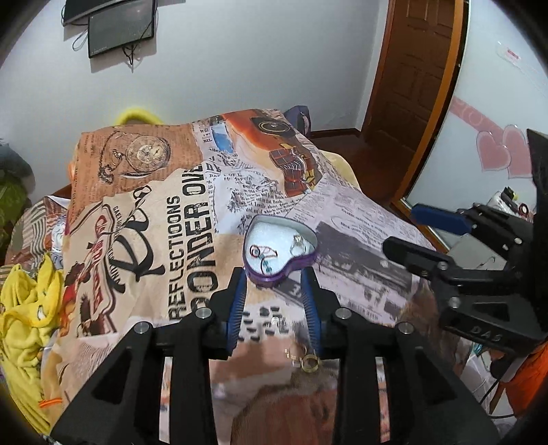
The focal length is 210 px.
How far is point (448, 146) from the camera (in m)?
0.798
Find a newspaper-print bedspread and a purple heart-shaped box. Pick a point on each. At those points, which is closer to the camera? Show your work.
Newspaper-print bedspread: pixel (164, 204), depth ≈ 31.5 cm
Purple heart-shaped box: pixel (295, 263), depth ≈ 26.3 cm
Compare the depths: 26.3 < 31.5
Closer to the camera: purple heart-shaped box
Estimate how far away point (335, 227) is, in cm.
32.9
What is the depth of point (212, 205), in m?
0.335
